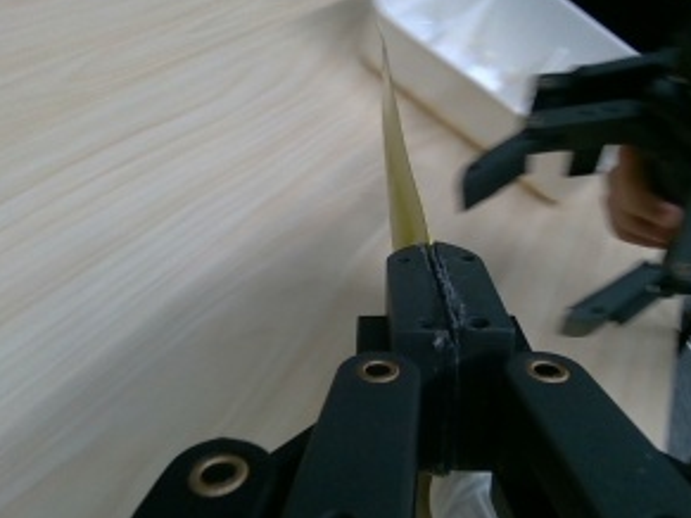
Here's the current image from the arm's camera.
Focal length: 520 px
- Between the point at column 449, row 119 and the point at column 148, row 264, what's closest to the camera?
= point at column 148, row 264
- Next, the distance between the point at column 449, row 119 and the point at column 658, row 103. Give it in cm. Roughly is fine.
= 22
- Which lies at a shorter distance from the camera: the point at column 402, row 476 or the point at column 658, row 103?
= point at column 402, row 476
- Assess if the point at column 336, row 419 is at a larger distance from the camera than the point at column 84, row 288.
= no
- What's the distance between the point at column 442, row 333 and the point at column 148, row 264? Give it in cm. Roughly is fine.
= 21
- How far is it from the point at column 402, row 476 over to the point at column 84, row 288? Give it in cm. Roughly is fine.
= 22
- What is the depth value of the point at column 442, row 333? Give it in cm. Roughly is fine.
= 8
